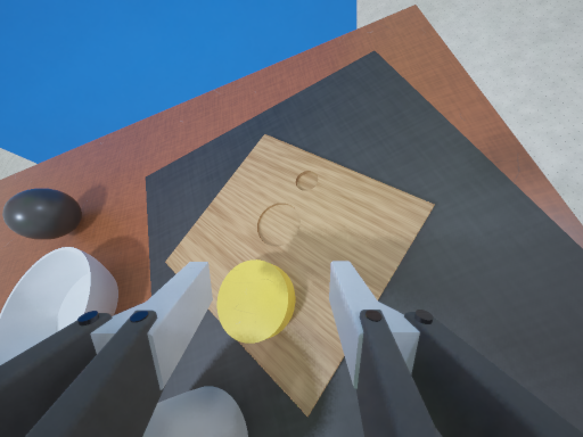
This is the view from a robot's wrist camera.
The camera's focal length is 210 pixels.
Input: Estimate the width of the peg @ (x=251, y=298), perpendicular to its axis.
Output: 5.0 centimeters.
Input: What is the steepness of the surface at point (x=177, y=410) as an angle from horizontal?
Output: 87 deg.
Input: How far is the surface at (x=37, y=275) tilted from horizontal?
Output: 73 deg.
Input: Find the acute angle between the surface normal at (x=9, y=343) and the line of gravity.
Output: 71 deg.
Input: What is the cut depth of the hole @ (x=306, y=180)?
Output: 0.4 centimeters.
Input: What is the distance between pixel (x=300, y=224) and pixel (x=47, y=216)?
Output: 26.1 centimeters.
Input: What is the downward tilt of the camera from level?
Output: 63 deg.
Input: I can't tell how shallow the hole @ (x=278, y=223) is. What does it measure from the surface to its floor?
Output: 0.3 centimeters.
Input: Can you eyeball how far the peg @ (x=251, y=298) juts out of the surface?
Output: 1.6 centimeters.
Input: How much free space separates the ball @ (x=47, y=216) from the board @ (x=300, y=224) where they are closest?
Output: 14.3 centimeters.
